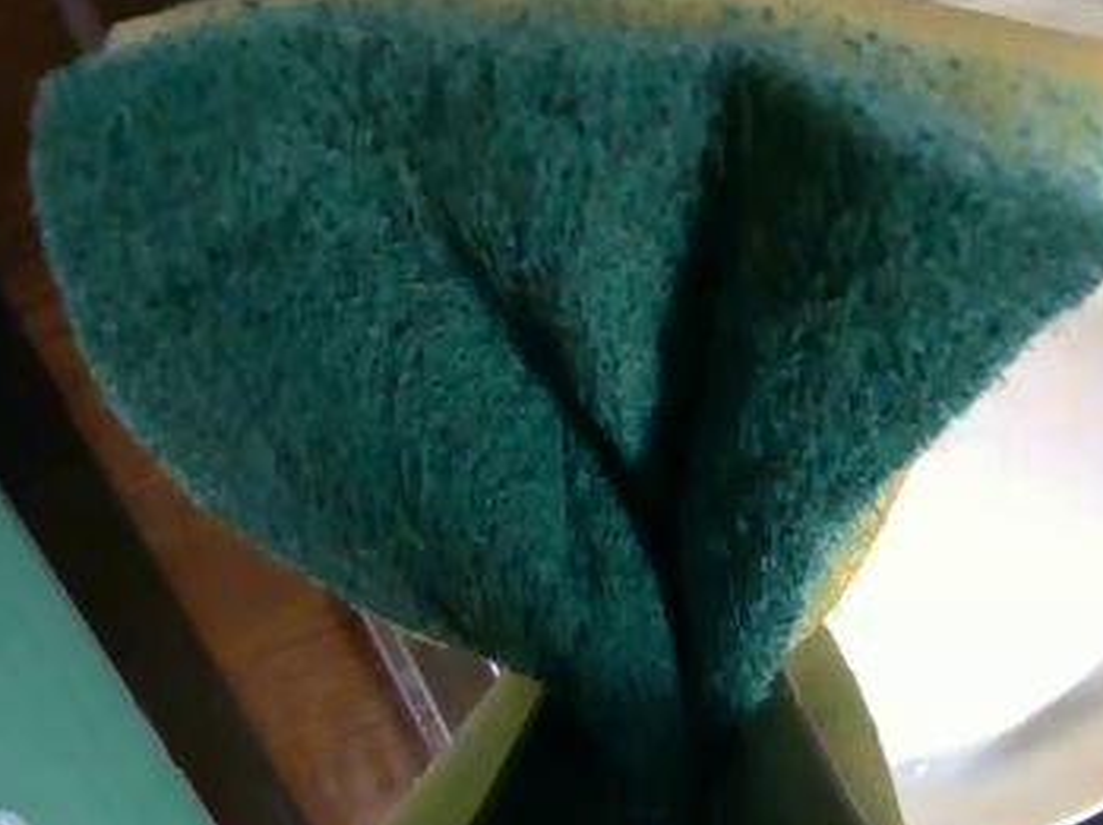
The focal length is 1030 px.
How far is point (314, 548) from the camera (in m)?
0.074
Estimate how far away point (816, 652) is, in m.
0.080
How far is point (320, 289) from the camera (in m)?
0.068
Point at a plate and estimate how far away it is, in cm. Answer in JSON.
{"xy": [1088, 589], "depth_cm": 24.1}
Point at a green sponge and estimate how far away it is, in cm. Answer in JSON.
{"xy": [560, 244], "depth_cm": 6.7}
